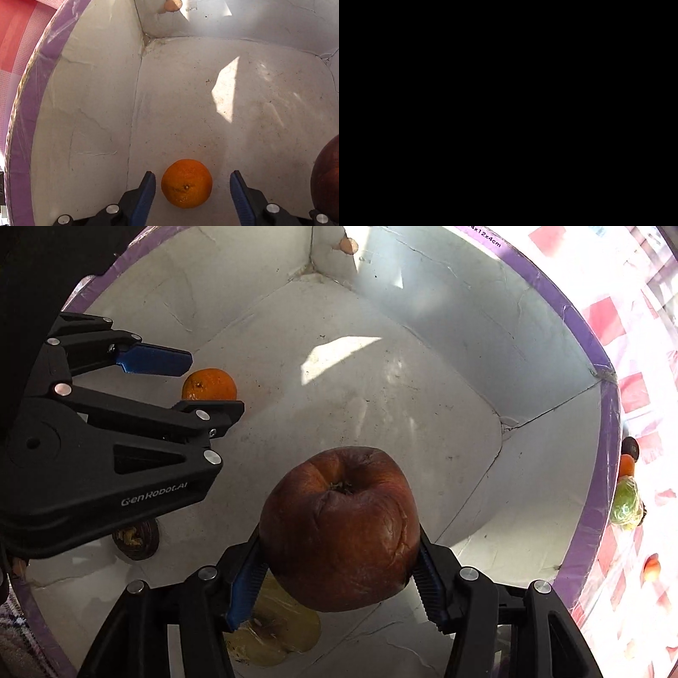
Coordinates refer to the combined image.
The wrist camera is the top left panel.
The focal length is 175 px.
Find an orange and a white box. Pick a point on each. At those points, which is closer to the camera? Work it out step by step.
Orange: pixel (186, 183), depth ≈ 11.9 cm
White box: pixel (81, 104), depth ≈ 8.3 cm
Comparison: 8.3 < 11.9
Closer to the camera: white box
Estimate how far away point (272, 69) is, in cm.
16.9
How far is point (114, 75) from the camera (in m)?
0.117
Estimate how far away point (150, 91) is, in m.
0.165
